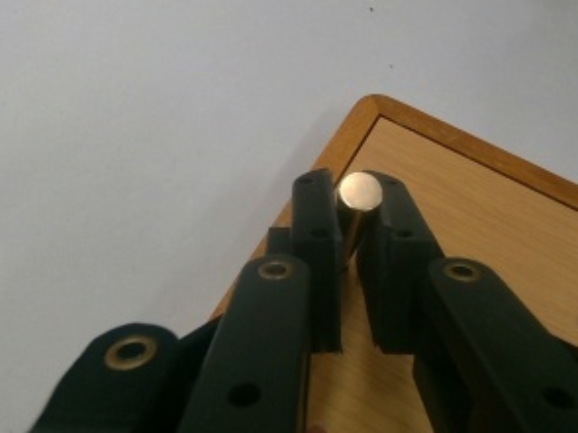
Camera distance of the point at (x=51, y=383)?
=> 11.5 centimeters
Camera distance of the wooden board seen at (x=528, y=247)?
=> 11.4 centimeters
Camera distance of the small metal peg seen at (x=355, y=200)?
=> 9.1 centimeters
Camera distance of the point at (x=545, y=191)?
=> 12.4 centimeters
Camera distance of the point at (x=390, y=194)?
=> 9.4 centimeters
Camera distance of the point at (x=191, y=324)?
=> 12.3 centimeters
